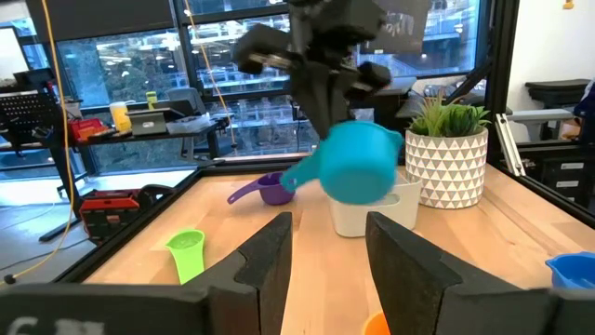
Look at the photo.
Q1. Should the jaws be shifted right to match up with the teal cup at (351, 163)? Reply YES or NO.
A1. YES

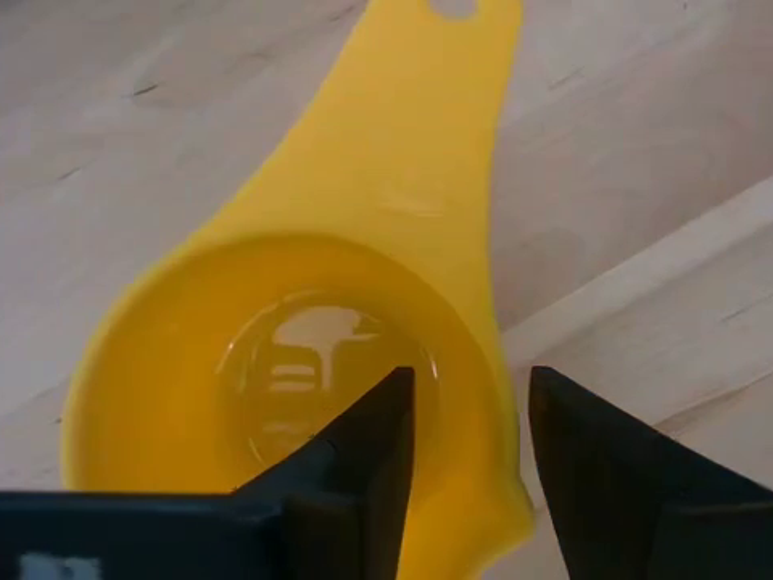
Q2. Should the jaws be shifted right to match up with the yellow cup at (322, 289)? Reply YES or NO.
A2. NO

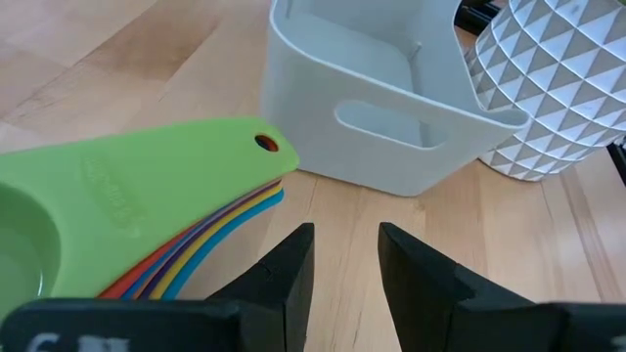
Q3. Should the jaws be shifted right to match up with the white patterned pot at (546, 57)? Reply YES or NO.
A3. YES

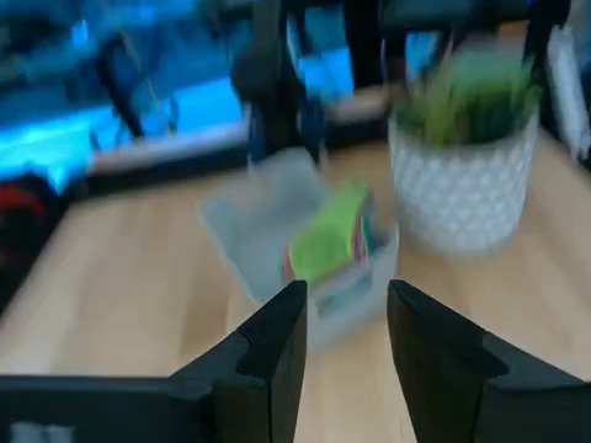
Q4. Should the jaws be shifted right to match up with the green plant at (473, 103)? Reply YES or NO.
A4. YES

